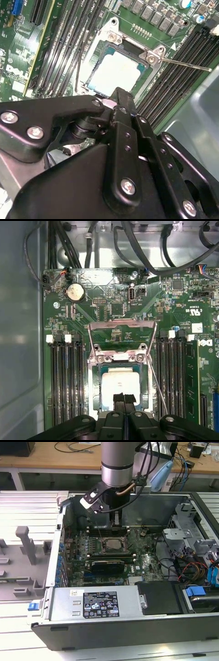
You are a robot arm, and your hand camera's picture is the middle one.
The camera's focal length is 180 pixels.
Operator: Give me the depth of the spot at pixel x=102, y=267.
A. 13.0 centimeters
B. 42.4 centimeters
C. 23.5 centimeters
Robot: C
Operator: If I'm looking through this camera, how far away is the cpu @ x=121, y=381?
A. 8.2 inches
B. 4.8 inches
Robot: A
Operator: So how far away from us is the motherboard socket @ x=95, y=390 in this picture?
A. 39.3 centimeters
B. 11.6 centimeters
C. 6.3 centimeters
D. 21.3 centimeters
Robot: D
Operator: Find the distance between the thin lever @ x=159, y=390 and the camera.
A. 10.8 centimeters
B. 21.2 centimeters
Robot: B
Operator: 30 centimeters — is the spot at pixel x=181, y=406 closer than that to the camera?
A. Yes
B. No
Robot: A
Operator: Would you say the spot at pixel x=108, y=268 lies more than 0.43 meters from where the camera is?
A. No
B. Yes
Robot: A
